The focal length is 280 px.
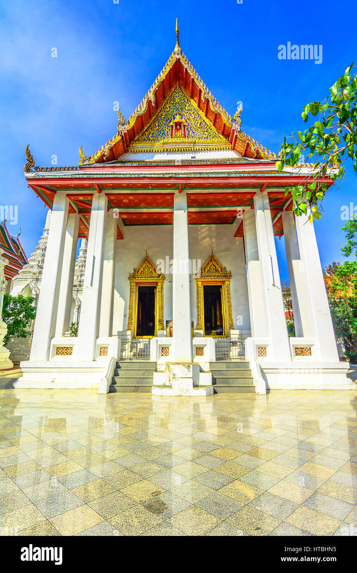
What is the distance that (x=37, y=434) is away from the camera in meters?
3.70

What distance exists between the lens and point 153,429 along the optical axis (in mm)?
3932

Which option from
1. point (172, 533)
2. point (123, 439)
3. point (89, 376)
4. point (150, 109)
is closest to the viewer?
point (172, 533)

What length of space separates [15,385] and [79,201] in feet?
19.7

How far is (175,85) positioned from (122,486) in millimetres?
13155

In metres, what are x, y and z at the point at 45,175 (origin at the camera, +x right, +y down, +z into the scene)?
(-3.98, -3.31, 8.32)

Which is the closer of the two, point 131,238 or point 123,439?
point 123,439

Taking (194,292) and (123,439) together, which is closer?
(123,439)

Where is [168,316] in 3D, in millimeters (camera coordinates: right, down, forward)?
(-409, 1212, 11273)

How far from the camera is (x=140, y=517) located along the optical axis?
1.90 meters

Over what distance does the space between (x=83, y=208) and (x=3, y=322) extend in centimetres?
640

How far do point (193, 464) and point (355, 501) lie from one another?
4.56ft

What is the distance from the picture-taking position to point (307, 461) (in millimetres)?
2859

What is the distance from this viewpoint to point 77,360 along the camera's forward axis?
24.5 feet

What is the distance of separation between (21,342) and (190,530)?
17.5m

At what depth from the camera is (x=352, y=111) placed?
2.15 meters

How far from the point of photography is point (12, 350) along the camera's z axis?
15844mm

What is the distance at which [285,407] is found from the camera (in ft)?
17.0

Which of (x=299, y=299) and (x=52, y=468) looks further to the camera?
(x=299, y=299)

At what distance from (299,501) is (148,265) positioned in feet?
33.1

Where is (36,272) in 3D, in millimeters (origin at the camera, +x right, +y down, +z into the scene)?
(-10533, -1024, 20625)

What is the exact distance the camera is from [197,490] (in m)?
2.28

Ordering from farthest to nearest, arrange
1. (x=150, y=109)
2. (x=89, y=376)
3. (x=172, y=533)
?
(x=150, y=109) > (x=89, y=376) > (x=172, y=533)
